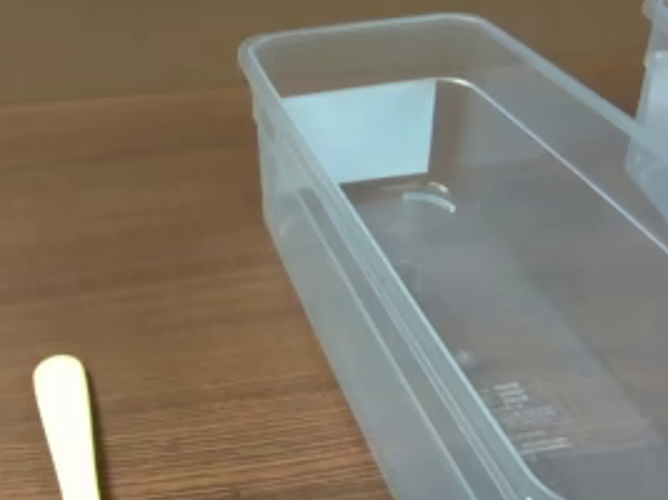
How far from the camera would you say the spot at [306, 318] is?
A. 38.3 cm
B. 118.0 cm
C. 67.2 cm
Answer: A
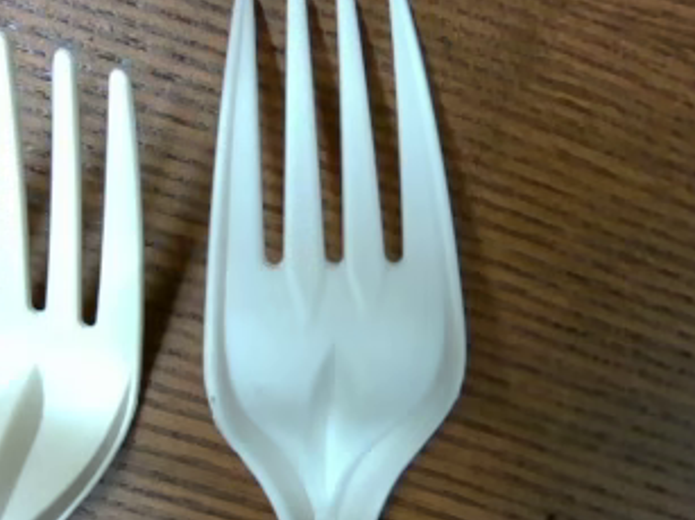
How far from the camera would you say the spot at [401, 209] is?
A. 18.6 cm
B. 9.0 cm
C. 38.5 cm
Answer: B
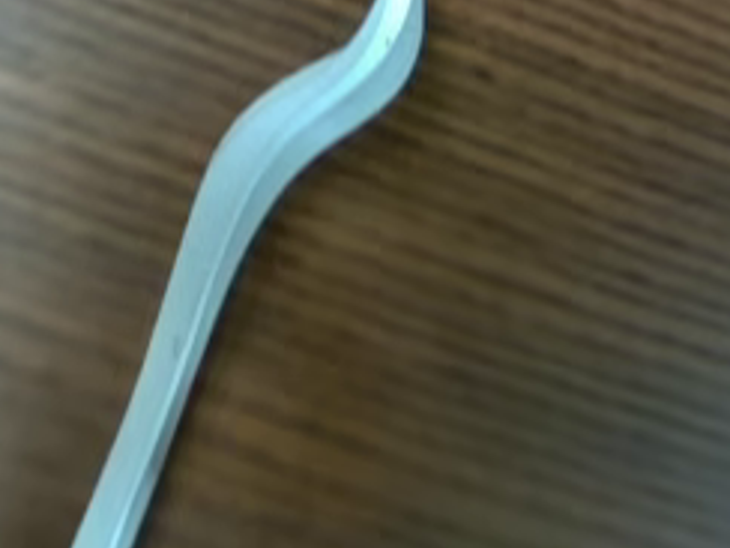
How far from the camera would you say the spot at [363, 1] is?
A. 5.7 cm
B. 10.7 cm
Answer: B
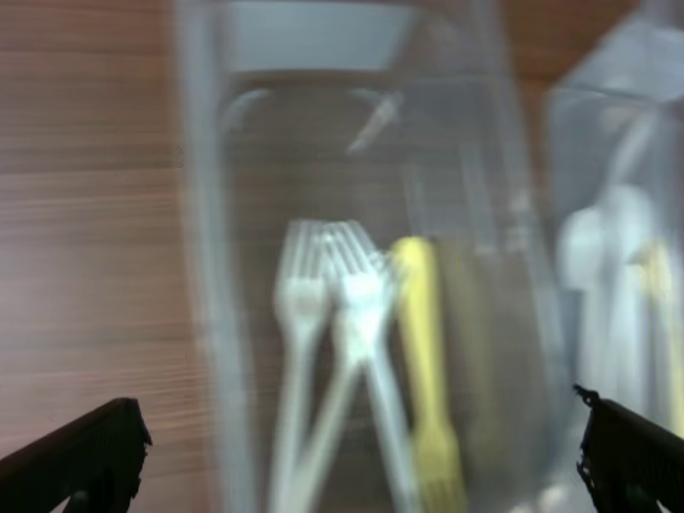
How far from the camera would you say the spot at [545, 158] is?
A. 66.5 cm
B. 30.8 cm
Answer: B
